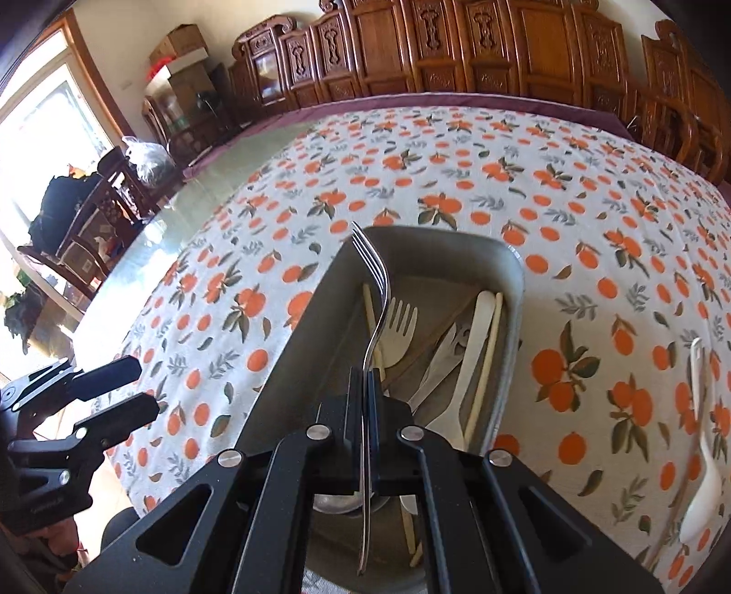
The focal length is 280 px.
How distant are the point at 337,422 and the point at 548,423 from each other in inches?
5.51

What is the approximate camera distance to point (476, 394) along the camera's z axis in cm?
16.1

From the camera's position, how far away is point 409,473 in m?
0.068

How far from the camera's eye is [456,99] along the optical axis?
0.765 m

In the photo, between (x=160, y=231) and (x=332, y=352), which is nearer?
(x=332, y=352)

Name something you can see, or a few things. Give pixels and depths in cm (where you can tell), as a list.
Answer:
- steel fork (384,293)
- metal tray (297,361): 16.8 cm
- pale knife (475,338): 17.7 cm
- pale fork (400,331): 19.0 cm

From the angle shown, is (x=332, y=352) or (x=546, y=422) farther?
(x=332, y=352)

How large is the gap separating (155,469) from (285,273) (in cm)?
24.9

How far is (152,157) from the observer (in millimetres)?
1198

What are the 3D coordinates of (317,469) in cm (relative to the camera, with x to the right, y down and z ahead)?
(-1.3, 4.5, 6.8)

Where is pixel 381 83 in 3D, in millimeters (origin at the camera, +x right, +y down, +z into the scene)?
(78, -1012, 966)

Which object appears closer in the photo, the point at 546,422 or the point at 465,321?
the point at 546,422

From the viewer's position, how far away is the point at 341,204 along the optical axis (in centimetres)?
32.2

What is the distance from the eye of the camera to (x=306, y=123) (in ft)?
1.961

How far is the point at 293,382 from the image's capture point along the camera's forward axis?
16.7 cm

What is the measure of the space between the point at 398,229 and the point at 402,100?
39.99 inches

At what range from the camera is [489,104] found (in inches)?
27.42

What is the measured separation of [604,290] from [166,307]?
49.5 cm
